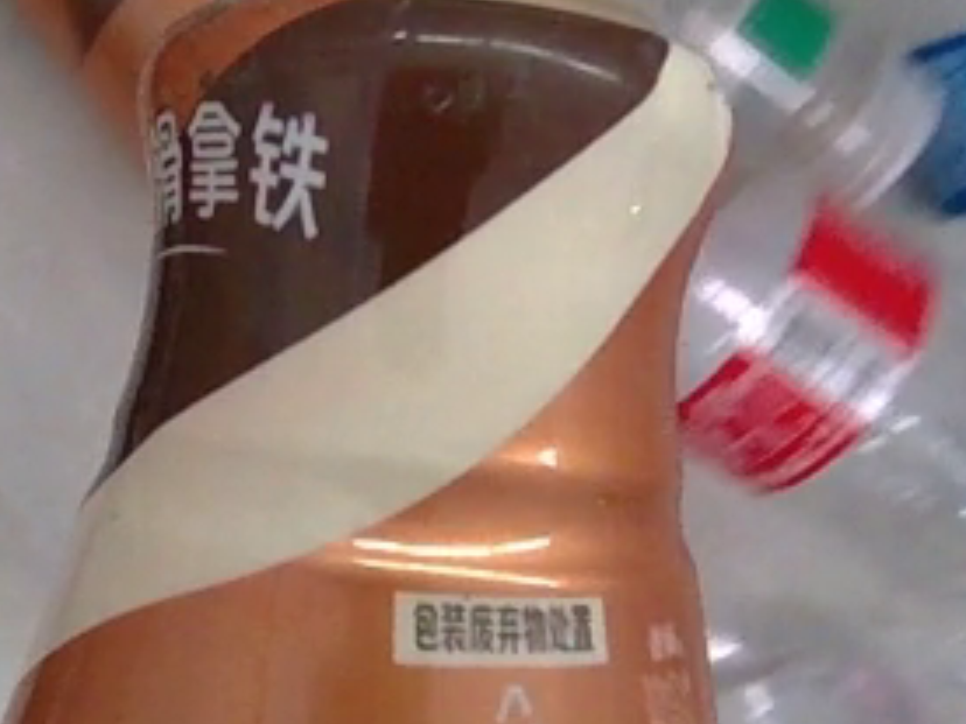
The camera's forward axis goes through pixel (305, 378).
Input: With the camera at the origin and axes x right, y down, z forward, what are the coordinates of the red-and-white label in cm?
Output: 9.4, 0.3, 26.2
